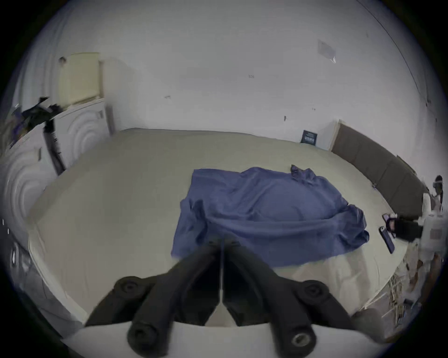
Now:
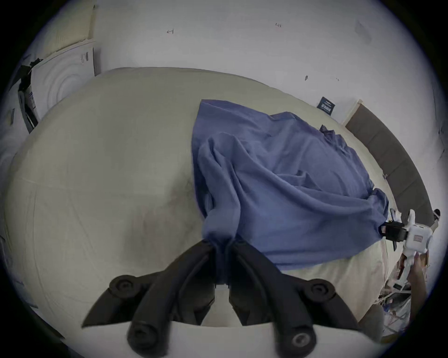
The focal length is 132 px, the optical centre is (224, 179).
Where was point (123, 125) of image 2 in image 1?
[149, 190]
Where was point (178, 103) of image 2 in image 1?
[181, 172]
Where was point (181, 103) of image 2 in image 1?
[183, 172]
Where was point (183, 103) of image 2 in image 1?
[184, 172]
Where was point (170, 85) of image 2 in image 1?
[174, 155]
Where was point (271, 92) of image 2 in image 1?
[254, 143]
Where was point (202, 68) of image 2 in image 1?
[198, 129]
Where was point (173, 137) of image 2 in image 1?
[180, 198]
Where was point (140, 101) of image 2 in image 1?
[156, 170]
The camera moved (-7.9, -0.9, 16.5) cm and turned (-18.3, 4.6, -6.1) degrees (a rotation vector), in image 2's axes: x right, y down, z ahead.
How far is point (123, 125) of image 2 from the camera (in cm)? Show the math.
In image 1: (149, 190)
Lens distortion: too large to triangulate
Depth ≈ 19.4 cm
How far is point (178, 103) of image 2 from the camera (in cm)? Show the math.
In image 1: (181, 172)
Lens distortion: too large to triangulate
Depth ≈ 27.4 cm
